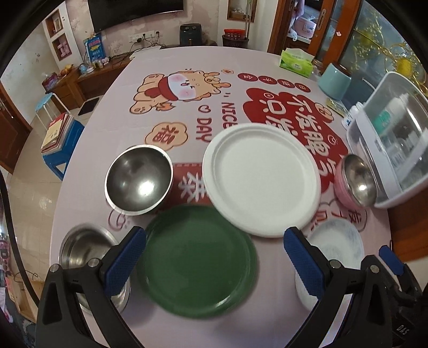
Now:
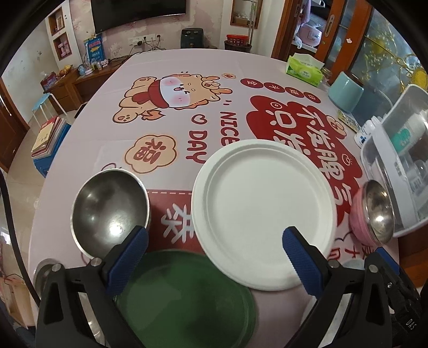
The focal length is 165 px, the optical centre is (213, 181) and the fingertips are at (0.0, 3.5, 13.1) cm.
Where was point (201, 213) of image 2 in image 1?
[211, 179]
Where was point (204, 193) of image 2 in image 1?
[211, 163]
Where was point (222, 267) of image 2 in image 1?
[228, 216]
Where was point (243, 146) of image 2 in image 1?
[240, 128]
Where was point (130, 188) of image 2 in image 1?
[157, 159]
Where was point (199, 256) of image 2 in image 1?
[210, 209]
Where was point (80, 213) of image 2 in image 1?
[113, 181]
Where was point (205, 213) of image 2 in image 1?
[213, 177]
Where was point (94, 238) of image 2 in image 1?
[126, 199]
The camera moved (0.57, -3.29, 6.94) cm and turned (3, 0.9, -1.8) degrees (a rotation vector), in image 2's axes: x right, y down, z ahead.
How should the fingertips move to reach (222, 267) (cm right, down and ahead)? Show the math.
In image 1: (228, 216)
Lens distortion: too large to triangulate
Depth ≈ 16.9 cm
Right of the camera ≈ 1.1 cm
Down from the camera ≈ 9.7 cm
Offset = (right, down, depth) − fingertips = (1.1, 9.7, 16.9) − (0.0, 3.5, 13.1) = (1.1, 6.2, 3.8) cm
Between the fingers? no
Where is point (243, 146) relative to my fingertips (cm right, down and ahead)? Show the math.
In image 1: (240, 128)
Lens distortion: small
Corrected for the turn = (240, 128) rotated by (-3, -0.9, 1.8) degrees = (238, 138)
Parallax in y = 138 − 146 = -8 px, too small to triangulate
Depth ≈ 25.6 cm
Right of the camera ≈ 4.8 cm
Down from the camera ≈ -5.6 cm
Offset = (right, down, depth) − fingertips = (4.8, -5.6, 25.6) − (0.0, 3.5, 13.1) = (4.8, -9.1, 12.5) cm
Between the fingers? no
